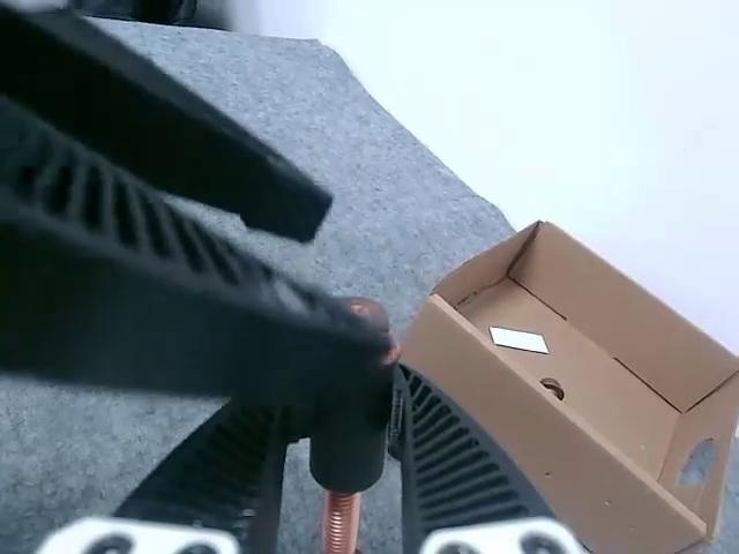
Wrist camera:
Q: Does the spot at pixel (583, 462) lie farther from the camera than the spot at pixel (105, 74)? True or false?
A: true
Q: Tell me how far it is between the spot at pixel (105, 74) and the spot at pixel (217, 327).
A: 4.9 cm
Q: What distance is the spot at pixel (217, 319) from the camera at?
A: 6.6 cm
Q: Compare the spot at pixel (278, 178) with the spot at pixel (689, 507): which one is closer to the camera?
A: the spot at pixel (278, 178)
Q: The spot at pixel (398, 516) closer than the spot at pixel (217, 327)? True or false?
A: false
